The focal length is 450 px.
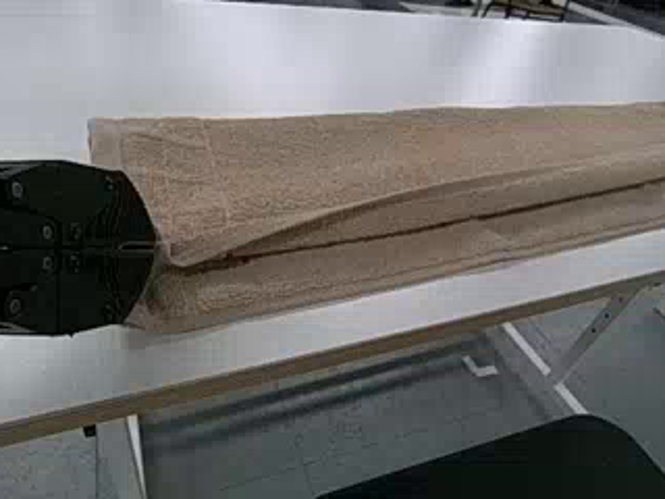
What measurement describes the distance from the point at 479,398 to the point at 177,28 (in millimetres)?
1098

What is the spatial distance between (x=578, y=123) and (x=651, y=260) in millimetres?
194

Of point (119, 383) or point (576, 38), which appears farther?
point (576, 38)

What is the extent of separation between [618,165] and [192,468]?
0.93 metres

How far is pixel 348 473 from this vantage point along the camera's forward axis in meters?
0.99

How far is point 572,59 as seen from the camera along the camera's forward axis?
694mm

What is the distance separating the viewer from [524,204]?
335 mm

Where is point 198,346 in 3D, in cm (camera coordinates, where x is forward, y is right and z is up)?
(20.0, -6.1, -4.4)

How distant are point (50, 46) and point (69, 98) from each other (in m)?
0.12

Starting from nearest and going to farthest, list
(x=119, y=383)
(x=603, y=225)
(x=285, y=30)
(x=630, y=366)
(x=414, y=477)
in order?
(x=119, y=383) → (x=603, y=225) → (x=285, y=30) → (x=414, y=477) → (x=630, y=366)

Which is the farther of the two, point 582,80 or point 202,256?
point 582,80

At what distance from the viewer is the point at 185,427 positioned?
3.245 ft

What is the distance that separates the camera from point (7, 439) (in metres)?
0.17

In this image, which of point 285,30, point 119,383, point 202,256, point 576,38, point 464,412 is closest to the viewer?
point 119,383

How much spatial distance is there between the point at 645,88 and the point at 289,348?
661 mm

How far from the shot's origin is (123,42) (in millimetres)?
444

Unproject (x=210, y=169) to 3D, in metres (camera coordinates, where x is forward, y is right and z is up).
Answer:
(0.283, -0.078, 0.051)

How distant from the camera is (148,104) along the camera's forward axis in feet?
1.15

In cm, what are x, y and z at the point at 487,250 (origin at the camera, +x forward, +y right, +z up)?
(28.9, 9.7, -0.1)

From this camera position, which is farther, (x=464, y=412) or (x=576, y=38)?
(x=464, y=412)

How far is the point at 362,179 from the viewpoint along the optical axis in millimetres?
307

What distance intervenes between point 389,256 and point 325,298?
53 millimetres

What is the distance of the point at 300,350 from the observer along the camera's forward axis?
0.21 meters
